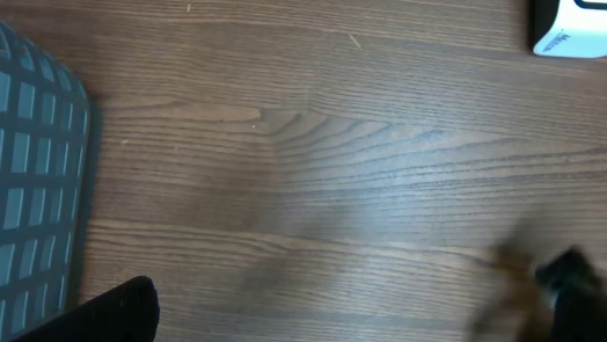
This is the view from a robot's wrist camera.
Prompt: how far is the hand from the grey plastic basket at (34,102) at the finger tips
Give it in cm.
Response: 29

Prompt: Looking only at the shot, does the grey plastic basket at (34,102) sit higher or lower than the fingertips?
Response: higher

